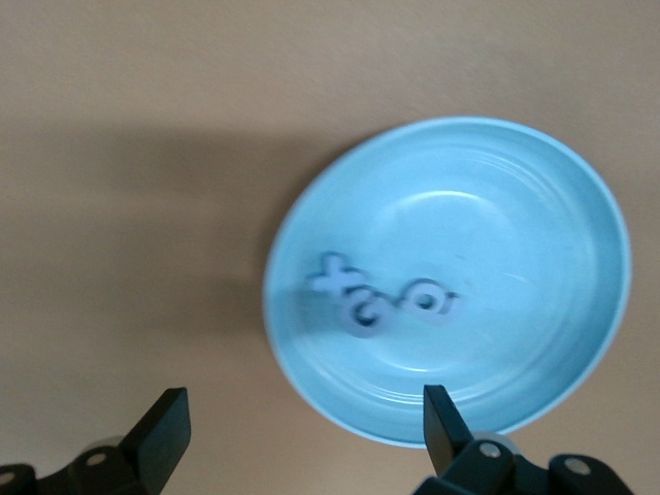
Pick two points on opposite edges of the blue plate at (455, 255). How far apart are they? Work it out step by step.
True size ≈ 19.5 cm
Edges: (265, 309), (628, 250)
Size in pixels = √((628 - 265)² + (309 - 250)²) = 368 px
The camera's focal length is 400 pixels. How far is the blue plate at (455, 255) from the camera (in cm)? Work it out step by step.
Depth = focal length × true size / size in pixels = 400 × 19.5 / 368 = 21.2 cm
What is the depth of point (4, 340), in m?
0.243
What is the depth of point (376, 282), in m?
0.231
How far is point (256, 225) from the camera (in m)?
0.224
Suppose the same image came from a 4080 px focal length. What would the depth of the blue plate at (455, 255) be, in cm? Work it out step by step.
Depth = focal length × true size / size in pixels = 4080 × 19.5 / 368 = 216.2 cm
